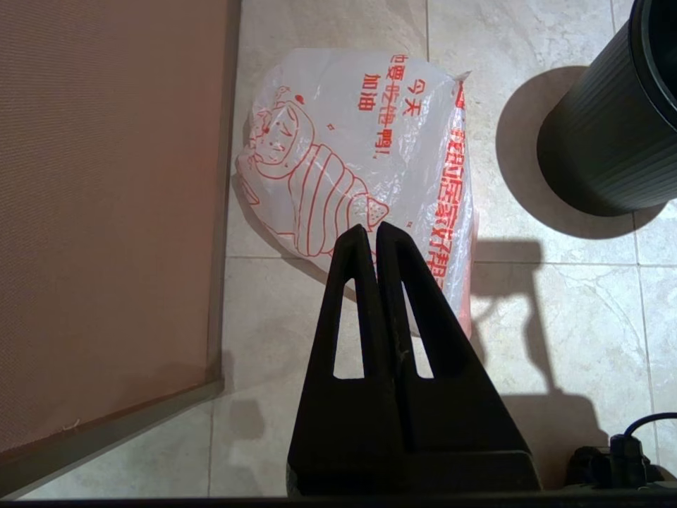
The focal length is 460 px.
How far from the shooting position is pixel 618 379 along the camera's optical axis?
0.657 meters

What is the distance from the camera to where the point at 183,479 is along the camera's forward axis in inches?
24.24

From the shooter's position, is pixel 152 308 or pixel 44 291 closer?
pixel 44 291

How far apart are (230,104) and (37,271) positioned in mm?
478

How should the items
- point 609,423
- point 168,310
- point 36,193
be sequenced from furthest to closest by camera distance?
1. point 609,423
2. point 168,310
3. point 36,193

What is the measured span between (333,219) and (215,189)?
0.587 feet

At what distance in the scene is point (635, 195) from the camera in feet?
1.964

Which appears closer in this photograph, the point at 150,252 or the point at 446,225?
the point at 150,252

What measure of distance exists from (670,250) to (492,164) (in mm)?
291

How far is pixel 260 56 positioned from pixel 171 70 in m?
0.323

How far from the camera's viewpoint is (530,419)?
64.4 cm

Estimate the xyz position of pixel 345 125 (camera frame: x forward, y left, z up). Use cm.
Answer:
(57.0, -0.6, 15.9)

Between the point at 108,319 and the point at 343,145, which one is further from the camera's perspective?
the point at 343,145

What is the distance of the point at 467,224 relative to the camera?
597 mm

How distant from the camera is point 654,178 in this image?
53.2 cm

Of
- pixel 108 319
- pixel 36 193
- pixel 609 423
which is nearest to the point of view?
pixel 36 193

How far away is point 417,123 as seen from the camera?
1.832 ft

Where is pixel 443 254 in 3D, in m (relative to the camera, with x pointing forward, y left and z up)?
(0.592, -0.132, 0.000)

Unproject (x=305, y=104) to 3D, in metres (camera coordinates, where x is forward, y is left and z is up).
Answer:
(0.568, 0.042, 0.184)

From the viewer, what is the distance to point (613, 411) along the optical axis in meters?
0.649

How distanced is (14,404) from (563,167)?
664mm

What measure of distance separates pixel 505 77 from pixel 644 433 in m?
0.570

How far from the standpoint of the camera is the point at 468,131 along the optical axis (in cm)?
72.1
